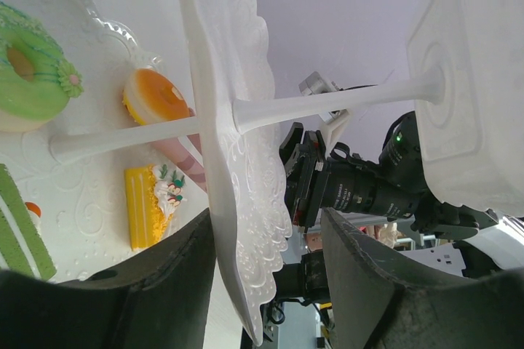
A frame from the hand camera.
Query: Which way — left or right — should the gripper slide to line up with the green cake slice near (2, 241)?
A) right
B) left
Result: B) left
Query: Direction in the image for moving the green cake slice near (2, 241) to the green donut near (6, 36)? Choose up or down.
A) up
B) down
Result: A) up
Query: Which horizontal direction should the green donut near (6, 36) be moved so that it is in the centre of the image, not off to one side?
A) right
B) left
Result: A) right
